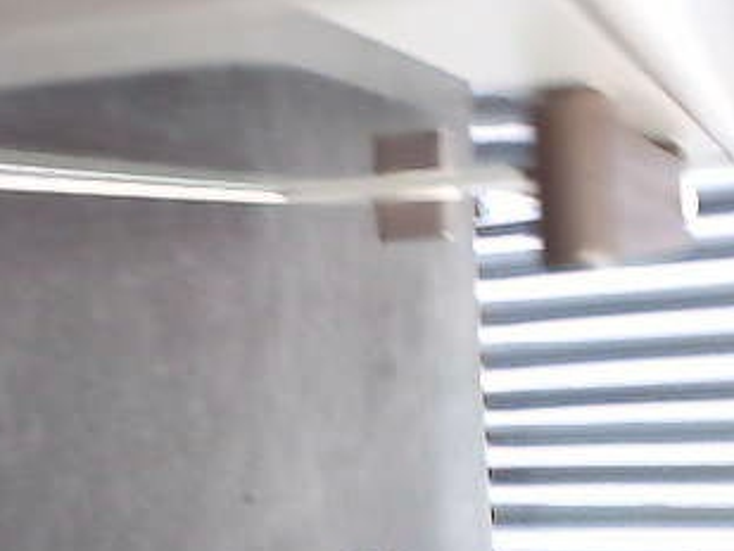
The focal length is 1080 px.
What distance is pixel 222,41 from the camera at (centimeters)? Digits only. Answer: 11.4
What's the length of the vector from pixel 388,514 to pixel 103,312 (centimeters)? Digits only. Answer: 29.5
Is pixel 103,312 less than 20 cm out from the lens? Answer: no
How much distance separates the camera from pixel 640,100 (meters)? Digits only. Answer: 0.180
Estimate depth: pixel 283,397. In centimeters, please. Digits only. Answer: 50.2
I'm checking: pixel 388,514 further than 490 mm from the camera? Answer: yes
